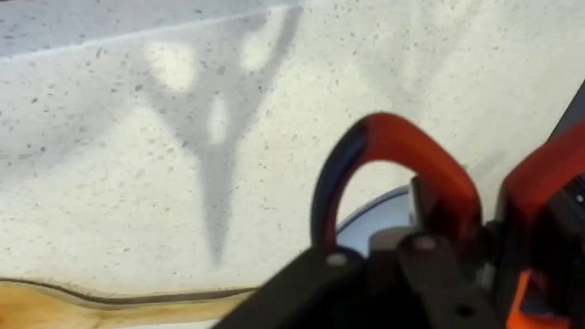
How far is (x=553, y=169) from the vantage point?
0.137 meters

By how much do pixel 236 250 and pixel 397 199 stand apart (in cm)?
15.3

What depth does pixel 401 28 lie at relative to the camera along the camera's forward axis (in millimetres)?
352

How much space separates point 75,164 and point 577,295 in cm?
24.2

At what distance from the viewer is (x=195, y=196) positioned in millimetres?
369

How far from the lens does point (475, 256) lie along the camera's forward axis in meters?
0.144

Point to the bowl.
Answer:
(370,223)

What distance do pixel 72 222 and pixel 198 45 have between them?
0.388 ft

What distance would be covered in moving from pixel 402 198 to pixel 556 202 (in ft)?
1.252

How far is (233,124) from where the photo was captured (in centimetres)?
33.8

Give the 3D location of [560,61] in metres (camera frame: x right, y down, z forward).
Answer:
(0.240, -0.092, 0.512)

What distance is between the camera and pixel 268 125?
0.355 meters

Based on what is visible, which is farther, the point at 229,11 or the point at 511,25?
the point at 511,25

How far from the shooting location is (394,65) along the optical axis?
38.0 cm

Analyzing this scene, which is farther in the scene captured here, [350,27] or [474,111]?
[474,111]

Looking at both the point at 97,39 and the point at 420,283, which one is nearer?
the point at 420,283

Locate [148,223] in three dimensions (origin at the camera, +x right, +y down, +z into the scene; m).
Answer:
(-0.082, 0.034, 0.364)

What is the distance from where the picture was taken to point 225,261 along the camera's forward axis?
1.470ft
